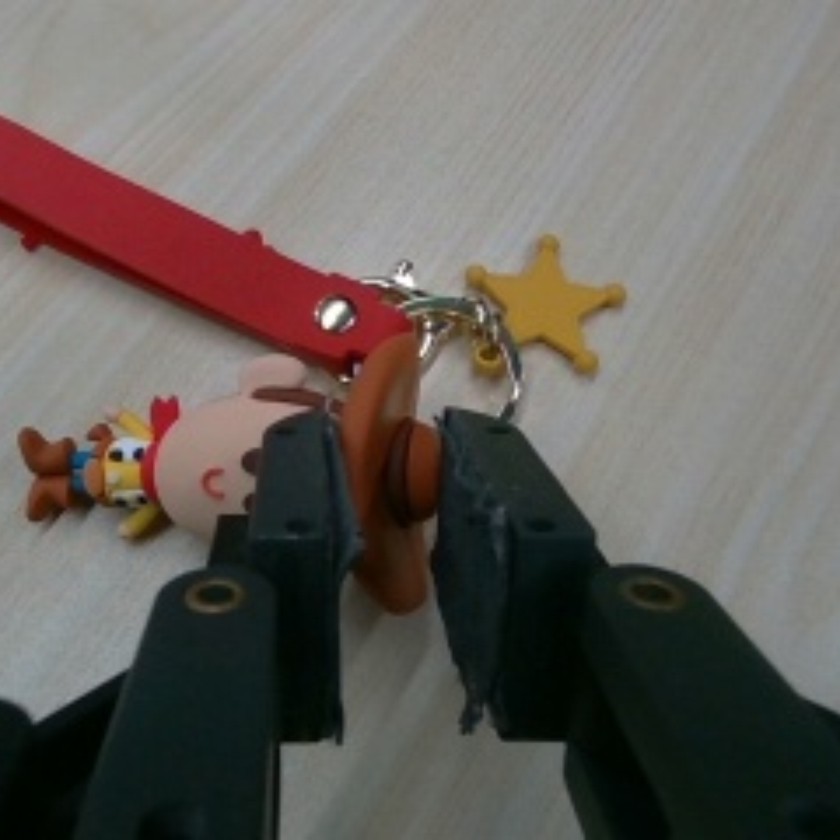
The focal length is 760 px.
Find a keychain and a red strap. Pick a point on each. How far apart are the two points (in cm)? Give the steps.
Keychain: pixel (162, 463), depth ≈ 10.9 cm
Red strap: pixel (82, 211), depth ≈ 14.6 cm
Difference in the image plane ≈ 5.2 cm
Depth difference = 14.6 − 10.9 = 3.7 cm
Distance = √(difference in the image plane² + depth difference²) = √(5.2² + 3.7²) = 6.4 cm
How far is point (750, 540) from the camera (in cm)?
12.7
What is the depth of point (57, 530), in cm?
13.4
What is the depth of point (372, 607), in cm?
11.4
